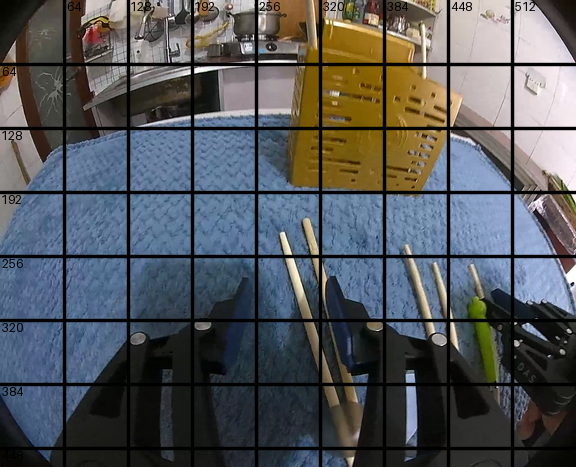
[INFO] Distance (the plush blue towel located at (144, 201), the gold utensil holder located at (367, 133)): 215 mm
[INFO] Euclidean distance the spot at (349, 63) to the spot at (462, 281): 208 mm
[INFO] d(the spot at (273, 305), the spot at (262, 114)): 290 mm
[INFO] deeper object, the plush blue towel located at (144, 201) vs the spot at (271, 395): the plush blue towel located at (144, 201)
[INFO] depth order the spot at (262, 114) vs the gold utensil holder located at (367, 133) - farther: the spot at (262, 114)
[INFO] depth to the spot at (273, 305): 136 mm
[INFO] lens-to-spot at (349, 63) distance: 121 mm
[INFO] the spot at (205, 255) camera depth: 155 mm
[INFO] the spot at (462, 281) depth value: 155 mm
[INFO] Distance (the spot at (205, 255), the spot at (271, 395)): 106 mm
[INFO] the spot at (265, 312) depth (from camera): 133 mm
